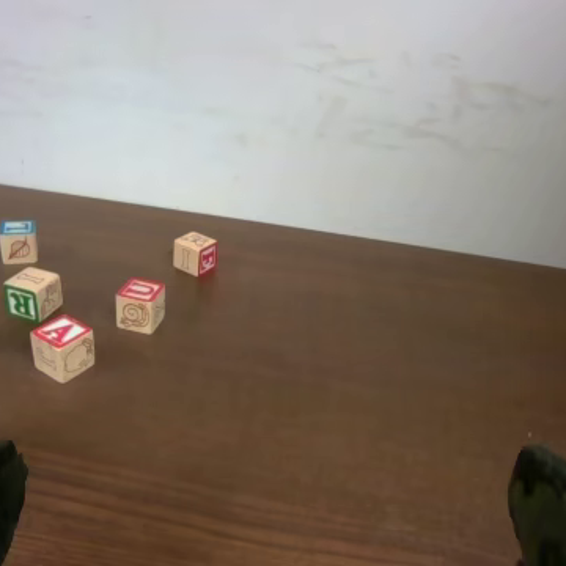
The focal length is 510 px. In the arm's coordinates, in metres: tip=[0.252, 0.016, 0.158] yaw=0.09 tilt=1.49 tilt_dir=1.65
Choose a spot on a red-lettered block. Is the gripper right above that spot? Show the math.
Red-lettered block: at (65, 337)
Where the gripper would land: below the image
Gap right in the image ≈ -0.120 m
Gap up in the image ≈ 0.216 m
Image right, in the arm's axes = (cos(yaw), sin(yaw)) = (cos(0.09), sin(0.09)) = (0.996, 0.090)
Image up, in the arm's axes = (-sin(yaw), cos(yaw)) = (-0.090, 0.996)
Move = gap right · image right + gap up · image up = -0.120 · (0.996, 0.090) + 0.216 · (-0.090, 0.996) = (-0.139, 0.204) m
New position = tip + move = (0.252, 0.016) + (-0.139, 0.204) = (0.113, 0.220) m
Distance to move = √((-0.139)² + 0.204²) = 0.247 m
Lined up (within 0.02 m)? 0.247 ≥ 0.02, so no
